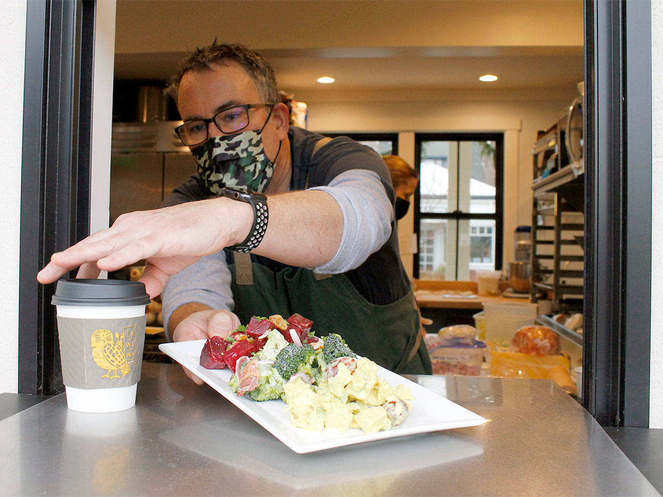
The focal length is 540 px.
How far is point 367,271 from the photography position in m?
1.49

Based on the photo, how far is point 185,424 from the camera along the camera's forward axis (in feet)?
2.31

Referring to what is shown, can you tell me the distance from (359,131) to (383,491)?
5.09 meters

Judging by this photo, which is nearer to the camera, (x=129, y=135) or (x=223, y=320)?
(x=223, y=320)

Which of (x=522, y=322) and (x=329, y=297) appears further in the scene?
(x=522, y=322)

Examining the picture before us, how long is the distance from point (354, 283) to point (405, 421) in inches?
33.7

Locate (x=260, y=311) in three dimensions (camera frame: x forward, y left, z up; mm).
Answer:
(1499, 195, -173)

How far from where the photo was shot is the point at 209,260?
1336 mm

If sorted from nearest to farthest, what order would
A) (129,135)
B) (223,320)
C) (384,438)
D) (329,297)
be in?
(384,438) → (223,320) → (329,297) → (129,135)

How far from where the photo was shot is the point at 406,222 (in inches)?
211

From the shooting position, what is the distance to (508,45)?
3013 millimetres

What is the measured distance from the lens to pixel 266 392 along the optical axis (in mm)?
698

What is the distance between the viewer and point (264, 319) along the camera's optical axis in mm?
836

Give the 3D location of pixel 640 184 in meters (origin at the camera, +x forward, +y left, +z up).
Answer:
(0.73, -0.42, 0.09)

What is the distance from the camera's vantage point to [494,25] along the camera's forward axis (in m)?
3.01

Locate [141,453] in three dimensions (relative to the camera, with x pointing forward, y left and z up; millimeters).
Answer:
(602, 211, -227)

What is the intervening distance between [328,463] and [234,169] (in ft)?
3.32

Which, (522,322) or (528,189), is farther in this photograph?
(528,189)

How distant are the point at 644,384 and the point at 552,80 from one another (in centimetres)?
465

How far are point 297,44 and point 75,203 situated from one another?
8.21 feet

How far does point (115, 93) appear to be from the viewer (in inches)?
178

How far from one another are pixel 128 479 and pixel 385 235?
73 centimetres

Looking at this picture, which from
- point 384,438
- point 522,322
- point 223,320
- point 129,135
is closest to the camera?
point 384,438
